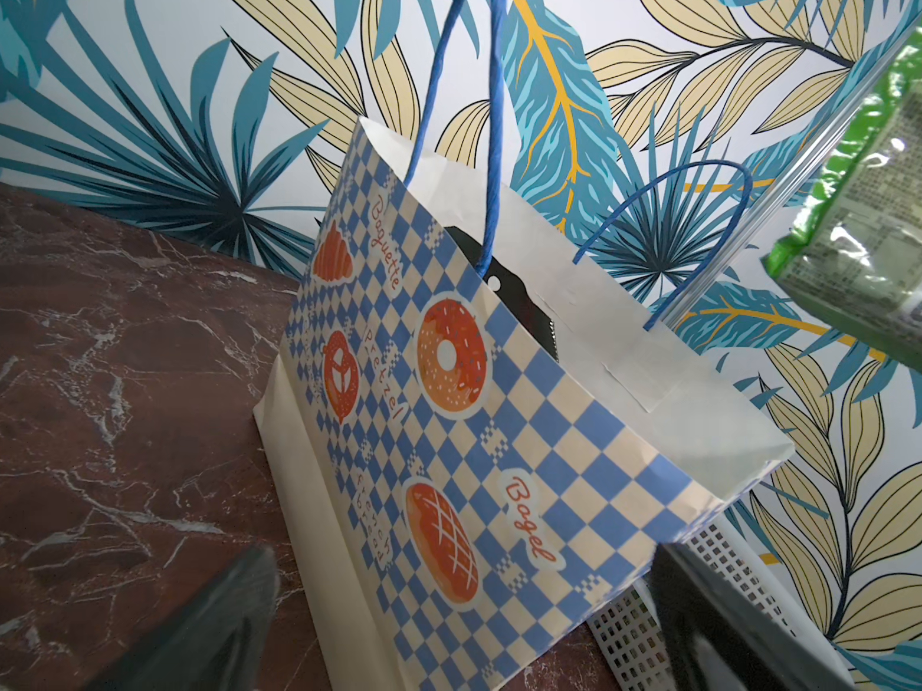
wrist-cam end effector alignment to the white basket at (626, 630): Right by 14.8cm and down by 29.6cm
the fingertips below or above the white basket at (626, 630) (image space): Above
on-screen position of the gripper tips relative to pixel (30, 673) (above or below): Above
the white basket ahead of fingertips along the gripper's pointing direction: 14.4cm
